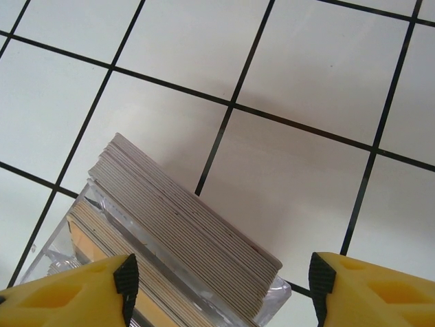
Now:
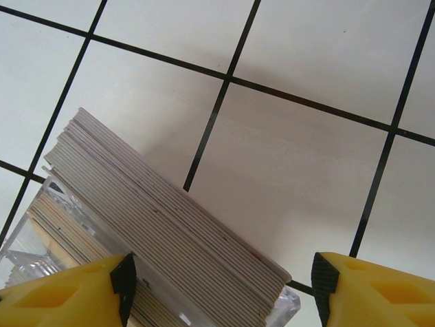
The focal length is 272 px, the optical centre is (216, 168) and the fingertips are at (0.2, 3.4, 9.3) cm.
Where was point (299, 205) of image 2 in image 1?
[294, 211]
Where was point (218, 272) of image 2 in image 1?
[226, 262]
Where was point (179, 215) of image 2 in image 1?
[195, 217]
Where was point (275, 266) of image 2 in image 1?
[269, 256]
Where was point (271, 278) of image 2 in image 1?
[267, 266]
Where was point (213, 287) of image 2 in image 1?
[221, 273]
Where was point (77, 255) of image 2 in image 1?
[108, 251]
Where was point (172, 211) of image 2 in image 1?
[190, 213]
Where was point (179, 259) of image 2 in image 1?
[195, 251]
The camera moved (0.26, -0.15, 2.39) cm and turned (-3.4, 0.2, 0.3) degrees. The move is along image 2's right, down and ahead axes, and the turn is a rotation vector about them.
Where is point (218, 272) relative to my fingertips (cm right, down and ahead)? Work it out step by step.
Match in image 1: (226, 262)
Lens distortion: small
With the camera's turn undone = (226, 262) rotated by (3.4, -0.2, -0.3) degrees = (225, 244)
Parallax in y = 244 − 272 = -28 px
Pixels from centre = 244 − 168 = 76 px
Depth = (focal length × move down − pixels from centre × move ahead) ÷ parallax = (272 × (-0.15) − 76 × 2.39) ÷ (-28) = (-40.8 − 181.64) ÷ (-28) = -222.44 ÷ (-28) = 7.9 cm
Right of the camera = (x − centre x) × depth ÷ focal length = (218 − 216) × 7.9 ÷ 272 = 0.1 cm
Down from the camera = (y − centre y) × depth ÷ focal length = (272 − 168) × 7.9 ÷ 272 = 3.0 cm
From the fingertips = (right, down, depth) − fingertips = (0.1, 3.0, 7.9) − (0.2, 3.4, 9.3) = (-0.1, -0.4, -1.4) cm
Would the fingertips close on that exact spot? yes
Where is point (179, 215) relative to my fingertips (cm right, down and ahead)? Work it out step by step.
Match in image 1: (195, 217)
Lens distortion: small
With the camera's turn undone = (195, 217) rotated by (3.4, -0.2, -0.3) degrees = (194, 201)
Parallax in x = 194 − 179 = 15 px
Pixels from centre = 194 − 216 = -22 px
Depth = (focal length × move right − pixels from centre × move ahead) ÷ parallax = (272 × 0.26 − (-22) × 2.39) ÷ 15 = (70.72 − (-52.58)) ÷ 15 = 123.3 ÷ 15 = 8.2 cm
Right of the camera = (x − centre x) × depth ÷ focal length = (179 − 216) × 8.2 ÷ 272 = -1.1 cm
Down from the camera = (y − centre y) × depth ÷ focal length = (215 − 168) × 8.2 ÷ 272 = 1.4 cm
From the fingertips = (right, down, depth) − fingertips = (-1.1, 1.4, 8.2) − (0.2, 3.4, 9.3) = (-1.3, -2.0, -1.1) cm
Would the fingertips close on that exact spot? no
